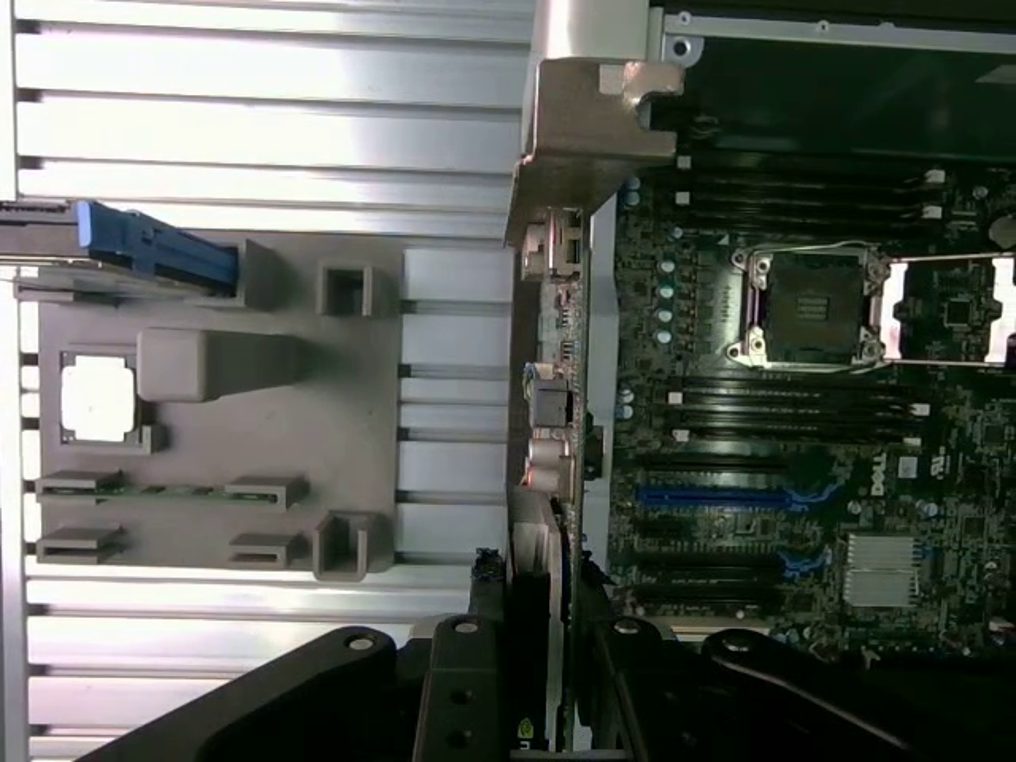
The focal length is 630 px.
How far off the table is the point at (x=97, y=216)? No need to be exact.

It's 164 mm up.

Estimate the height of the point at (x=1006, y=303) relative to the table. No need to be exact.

Its height is 63 mm.

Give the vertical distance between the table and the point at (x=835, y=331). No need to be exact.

Its height is 18 mm.

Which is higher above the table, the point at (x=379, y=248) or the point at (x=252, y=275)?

The point at (x=252, y=275) is higher.

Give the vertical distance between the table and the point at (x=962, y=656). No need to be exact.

It's 16 mm up.

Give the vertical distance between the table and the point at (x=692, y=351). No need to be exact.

It's 18 mm up.

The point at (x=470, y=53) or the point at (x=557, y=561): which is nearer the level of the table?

The point at (x=470, y=53) is lower.

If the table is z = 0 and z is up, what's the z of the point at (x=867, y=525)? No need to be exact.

It's 17 mm up.

